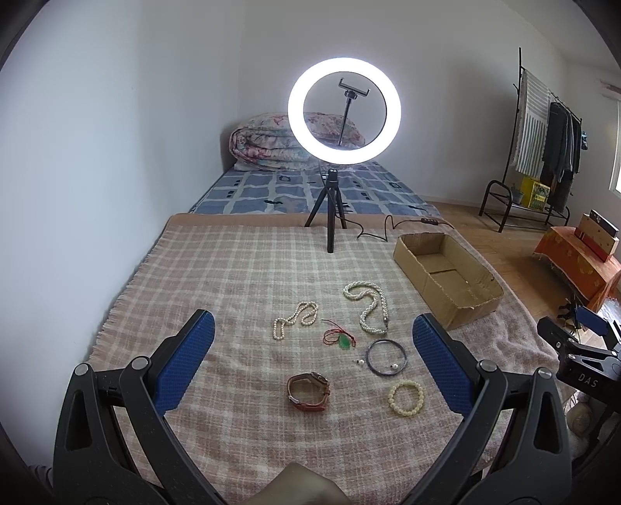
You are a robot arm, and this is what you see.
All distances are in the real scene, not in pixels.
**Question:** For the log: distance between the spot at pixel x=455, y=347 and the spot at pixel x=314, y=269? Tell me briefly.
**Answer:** Estimated: 46.4cm.

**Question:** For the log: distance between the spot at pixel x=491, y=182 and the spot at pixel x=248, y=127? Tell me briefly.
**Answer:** Estimated: 201.0cm.

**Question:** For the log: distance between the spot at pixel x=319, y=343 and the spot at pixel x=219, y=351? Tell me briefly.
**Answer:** Estimated: 16.3cm.

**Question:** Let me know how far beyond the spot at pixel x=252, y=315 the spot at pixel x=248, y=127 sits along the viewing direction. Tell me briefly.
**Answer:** 71.7cm more distance.

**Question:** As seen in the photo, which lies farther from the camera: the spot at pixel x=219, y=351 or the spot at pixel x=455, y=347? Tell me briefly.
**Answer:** the spot at pixel x=219, y=351

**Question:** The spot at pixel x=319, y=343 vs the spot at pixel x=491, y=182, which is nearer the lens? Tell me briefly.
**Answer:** That would be the spot at pixel x=319, y=343.

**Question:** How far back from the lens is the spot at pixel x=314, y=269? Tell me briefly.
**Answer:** Approximately 53.5cm.

